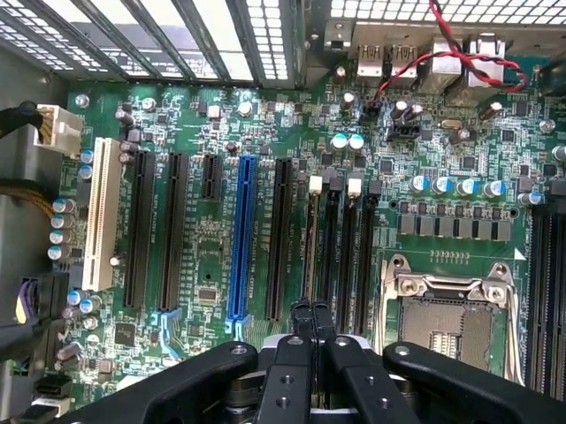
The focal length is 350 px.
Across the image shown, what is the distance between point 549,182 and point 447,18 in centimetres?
10.5

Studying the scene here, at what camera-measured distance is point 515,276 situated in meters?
0.190

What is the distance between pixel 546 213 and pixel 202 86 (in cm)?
20.2

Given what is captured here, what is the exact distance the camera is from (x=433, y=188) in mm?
193

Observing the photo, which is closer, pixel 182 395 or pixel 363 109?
pixel 182 395

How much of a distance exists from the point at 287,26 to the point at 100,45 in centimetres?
9.6

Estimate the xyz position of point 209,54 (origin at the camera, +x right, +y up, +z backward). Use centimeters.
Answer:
(-3.6, 7.9, -16.9)

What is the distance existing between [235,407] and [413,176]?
0.152 m

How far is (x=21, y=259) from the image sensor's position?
19.1cm

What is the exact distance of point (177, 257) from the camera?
0.200 metres

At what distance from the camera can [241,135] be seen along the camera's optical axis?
20.3cm

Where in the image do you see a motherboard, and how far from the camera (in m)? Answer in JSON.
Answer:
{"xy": [221, 203], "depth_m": 0.202}

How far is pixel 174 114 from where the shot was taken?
20.6 centimetres

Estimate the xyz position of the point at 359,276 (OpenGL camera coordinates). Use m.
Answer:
(0.043, -0.034, -0.192)

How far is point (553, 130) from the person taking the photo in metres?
0.192

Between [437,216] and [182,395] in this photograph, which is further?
[437,216]

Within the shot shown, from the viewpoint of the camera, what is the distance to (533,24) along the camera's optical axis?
159mm

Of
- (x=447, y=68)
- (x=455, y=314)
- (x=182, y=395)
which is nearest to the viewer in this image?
(x=182, y=395)
